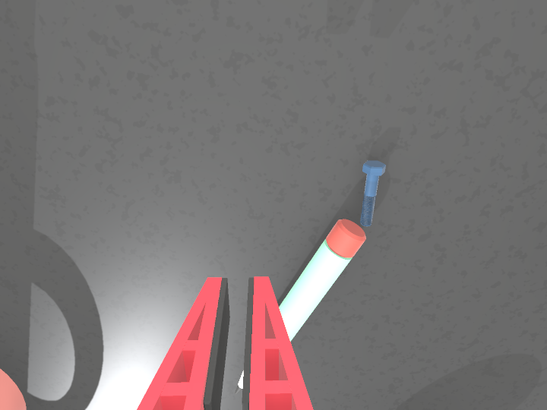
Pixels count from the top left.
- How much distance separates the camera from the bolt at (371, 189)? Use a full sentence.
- The estimated depth of the bolt at (371, 189) from the camera is 12.8 centimetres.
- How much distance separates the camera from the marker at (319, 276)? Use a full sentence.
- The estimated depth of the marker at (319, 276) from the camera is 13.7 centimetres.
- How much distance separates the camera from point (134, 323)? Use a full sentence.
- The estimated depth of point (134, 323) from the camera is 16.3 centimetres.
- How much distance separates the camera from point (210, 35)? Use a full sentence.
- The estimated depth of point (210, 35) from the camera is 11.2 centimetres.
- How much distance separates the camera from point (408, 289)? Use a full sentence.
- The estimated depth of point (408, 289) from the camera is 15.3 centimetres.
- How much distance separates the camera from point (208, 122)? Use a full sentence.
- The estimated depth of point (208, 122) from the camera is 12.4 centimetres.
